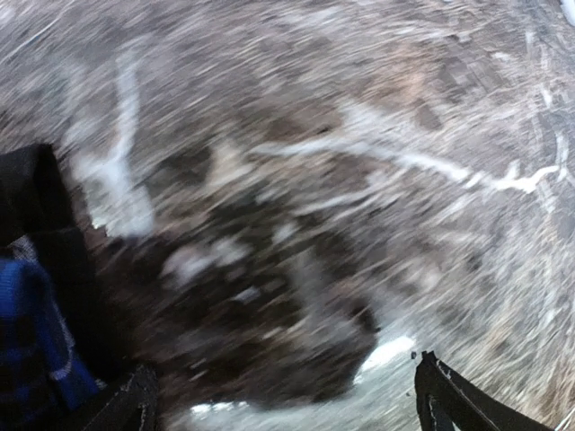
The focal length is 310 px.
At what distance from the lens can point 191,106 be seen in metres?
0.100

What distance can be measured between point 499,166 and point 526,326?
9.1cm

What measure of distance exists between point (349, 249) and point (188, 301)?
59 millimetres

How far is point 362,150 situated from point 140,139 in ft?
0.262

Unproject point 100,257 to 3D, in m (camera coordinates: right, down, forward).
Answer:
(-0.062, 0.014, 0.094)

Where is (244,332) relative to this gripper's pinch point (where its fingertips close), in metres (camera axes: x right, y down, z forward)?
(-0.015, -0.014, 0.009)

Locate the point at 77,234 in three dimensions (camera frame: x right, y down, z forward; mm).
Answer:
(-71, 6, 93)

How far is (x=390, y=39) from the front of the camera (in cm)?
11.4

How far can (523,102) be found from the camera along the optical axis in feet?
0.422

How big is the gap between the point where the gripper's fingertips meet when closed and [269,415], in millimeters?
26

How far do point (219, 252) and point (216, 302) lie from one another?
0.67 inches

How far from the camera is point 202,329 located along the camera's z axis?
9.9 cm

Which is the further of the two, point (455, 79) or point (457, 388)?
point (455, 79)

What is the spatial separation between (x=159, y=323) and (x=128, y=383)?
2.7 cm

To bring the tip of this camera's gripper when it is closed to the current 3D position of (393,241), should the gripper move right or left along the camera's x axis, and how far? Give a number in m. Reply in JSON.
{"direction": "right", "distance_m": 0.041}

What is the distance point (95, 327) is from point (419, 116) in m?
0.146

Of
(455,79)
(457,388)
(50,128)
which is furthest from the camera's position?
(455,79)

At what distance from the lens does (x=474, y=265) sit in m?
0.119

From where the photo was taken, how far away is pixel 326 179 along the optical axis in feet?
0.353

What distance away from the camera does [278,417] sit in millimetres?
103

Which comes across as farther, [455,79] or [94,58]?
[455,79]

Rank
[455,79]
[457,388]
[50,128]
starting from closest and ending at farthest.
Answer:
[457,388] → [50,128] → [455,79]

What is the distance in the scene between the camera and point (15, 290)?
0.061 metres

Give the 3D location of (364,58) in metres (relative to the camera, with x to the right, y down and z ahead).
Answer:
(0.034, -0.064, 0.111)

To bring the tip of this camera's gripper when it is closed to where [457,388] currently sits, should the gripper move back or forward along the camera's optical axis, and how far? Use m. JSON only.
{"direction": "back", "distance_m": 0.027}

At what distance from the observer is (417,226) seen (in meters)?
0.113
